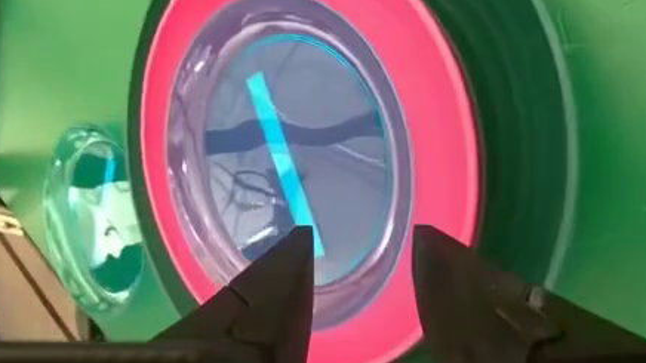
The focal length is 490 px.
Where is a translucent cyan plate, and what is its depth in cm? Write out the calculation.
Pixel: (94, 234)
Edges: (70, 129), (110, 309)
Span in the image = √((110 − 70)² + (309 − 129)²) = 184 px
True span ≈ 15.0 cm
Depth = focal length × true span / span in the image = 490 × 15.0 / 184 = 39.9 cm
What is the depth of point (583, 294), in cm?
17.7
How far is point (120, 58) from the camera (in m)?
0.359
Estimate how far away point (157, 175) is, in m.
0.270
